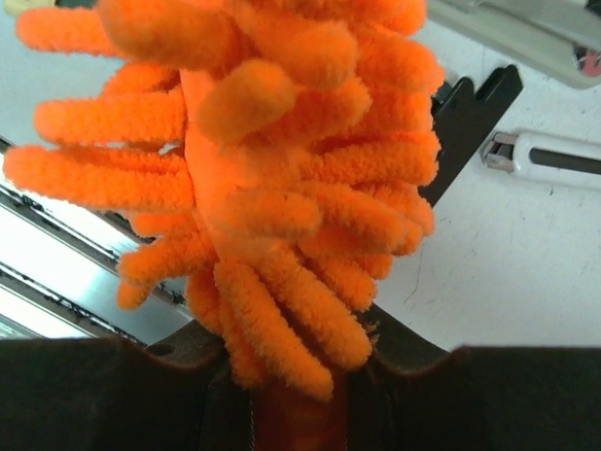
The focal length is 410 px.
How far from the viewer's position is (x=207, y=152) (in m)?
0.07

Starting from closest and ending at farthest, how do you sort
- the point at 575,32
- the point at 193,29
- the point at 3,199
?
1. the point at 193,29
2. the point at 3,199
3. the point at 575,32

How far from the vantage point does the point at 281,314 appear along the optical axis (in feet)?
0.25

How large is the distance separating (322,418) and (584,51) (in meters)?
0.26

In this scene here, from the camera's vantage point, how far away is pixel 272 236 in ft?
0.23

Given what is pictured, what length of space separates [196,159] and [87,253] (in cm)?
13.9

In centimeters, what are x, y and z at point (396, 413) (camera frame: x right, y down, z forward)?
(1.2, 2.4, 5.0)

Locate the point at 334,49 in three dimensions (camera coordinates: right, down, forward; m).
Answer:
(0.005, -0.026, 0.062)

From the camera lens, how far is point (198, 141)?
0.240 ft

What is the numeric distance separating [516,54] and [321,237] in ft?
0.71

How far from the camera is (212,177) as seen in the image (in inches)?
2.89

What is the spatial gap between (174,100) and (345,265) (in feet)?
0.14

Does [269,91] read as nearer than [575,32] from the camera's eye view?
Yes

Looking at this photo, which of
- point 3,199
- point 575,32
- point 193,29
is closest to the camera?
point 193,29

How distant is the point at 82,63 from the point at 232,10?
0.477 ft

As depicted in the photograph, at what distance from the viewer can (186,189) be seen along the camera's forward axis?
0.08 metres

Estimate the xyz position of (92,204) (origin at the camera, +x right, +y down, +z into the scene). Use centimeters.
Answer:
(-3.4, -0.3, 6.7)

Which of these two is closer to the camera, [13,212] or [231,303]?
[231,303]

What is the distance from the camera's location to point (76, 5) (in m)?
0.17

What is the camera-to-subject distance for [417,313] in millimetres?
233

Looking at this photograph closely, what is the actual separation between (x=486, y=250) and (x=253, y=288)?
204 mm

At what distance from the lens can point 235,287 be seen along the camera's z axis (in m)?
0.07

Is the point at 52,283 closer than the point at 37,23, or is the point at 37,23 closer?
the point at 37,23
